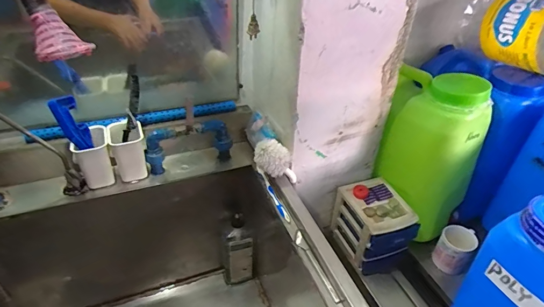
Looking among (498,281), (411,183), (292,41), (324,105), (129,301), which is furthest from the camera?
(129,301)

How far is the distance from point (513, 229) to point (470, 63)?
1.971 feet

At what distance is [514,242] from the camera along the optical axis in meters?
0.532

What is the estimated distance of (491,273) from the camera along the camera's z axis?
571 millimetres

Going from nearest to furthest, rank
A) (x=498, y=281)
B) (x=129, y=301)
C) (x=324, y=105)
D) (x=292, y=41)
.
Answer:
(x=498, y=281) < (x=292, y=41) < (x=324, y=105) < (x=129, y=301)

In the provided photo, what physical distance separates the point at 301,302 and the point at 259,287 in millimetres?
136

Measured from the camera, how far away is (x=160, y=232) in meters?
0.951

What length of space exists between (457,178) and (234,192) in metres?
0.551

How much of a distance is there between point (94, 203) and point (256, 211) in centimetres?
37.8

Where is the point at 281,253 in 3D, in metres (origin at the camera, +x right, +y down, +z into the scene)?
(0.026, 0.280, 1.028)

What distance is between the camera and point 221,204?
0.970 metres

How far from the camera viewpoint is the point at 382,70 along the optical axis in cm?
77.8

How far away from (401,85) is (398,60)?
0.726ft

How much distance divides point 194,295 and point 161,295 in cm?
9.2

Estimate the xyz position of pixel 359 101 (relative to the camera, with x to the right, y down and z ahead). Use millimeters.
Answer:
(194, -115, 808)

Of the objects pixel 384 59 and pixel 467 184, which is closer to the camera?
pixel 384 59

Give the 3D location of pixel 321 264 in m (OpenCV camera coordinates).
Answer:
(0.089, 0.201, 0.664)

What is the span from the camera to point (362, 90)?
31.21 inches

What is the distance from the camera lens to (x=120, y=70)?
0.945m

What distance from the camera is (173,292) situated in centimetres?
103.5

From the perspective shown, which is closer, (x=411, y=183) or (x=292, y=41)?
(x=292, y=41)

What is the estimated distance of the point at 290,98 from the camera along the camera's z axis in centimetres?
75.6

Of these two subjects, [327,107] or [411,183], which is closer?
[327,107]
